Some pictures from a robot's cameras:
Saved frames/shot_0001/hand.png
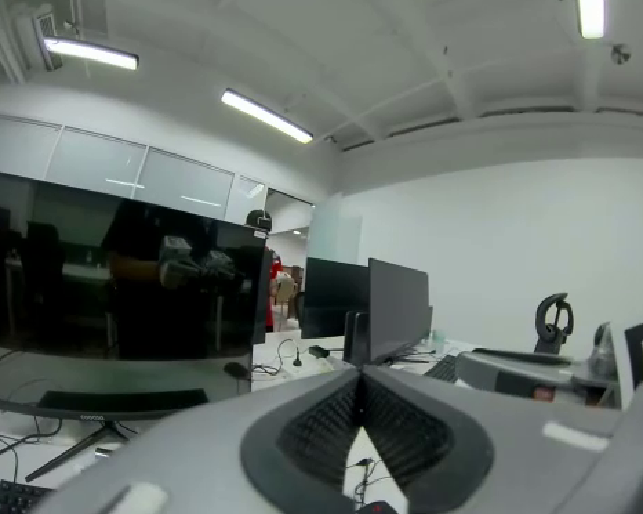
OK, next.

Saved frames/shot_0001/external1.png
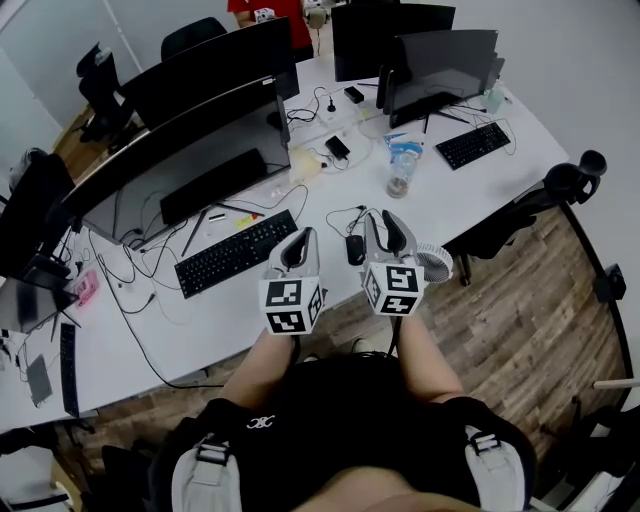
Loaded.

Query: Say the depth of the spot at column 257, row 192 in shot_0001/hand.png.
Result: 2.96 metres
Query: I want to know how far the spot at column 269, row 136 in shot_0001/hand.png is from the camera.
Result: 2.97 metres
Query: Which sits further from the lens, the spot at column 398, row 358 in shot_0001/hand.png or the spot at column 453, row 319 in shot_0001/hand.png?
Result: the spot at column 453, row 319 in shot_0001/hand.png
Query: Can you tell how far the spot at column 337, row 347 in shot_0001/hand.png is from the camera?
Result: 1.05 metres
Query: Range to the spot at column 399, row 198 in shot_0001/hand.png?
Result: 2.60 metres
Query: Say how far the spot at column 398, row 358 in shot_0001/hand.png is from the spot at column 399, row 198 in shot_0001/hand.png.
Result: 2.23 metres
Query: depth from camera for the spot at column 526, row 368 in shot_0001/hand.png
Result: 0.09 metres
